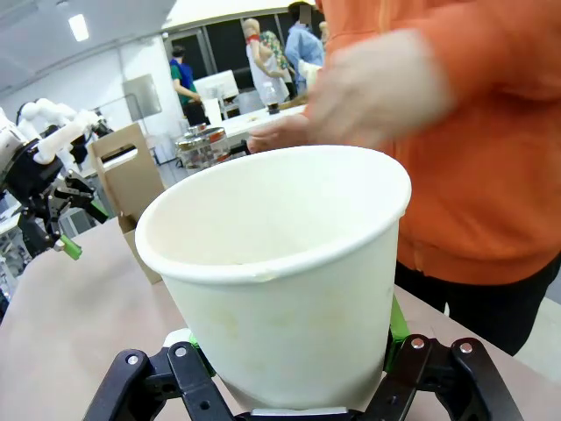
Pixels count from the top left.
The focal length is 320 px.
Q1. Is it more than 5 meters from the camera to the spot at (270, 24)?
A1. yes

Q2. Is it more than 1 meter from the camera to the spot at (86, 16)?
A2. yes

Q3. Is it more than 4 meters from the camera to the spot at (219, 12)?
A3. yes

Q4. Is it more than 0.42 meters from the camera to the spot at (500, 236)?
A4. no

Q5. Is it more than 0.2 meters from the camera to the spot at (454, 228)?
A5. yes

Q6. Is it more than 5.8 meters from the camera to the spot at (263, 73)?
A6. no

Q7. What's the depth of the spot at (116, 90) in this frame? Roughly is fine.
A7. It's 5.1 meters away.

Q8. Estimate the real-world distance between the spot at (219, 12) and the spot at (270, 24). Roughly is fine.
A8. Roughly 1.2 meters.

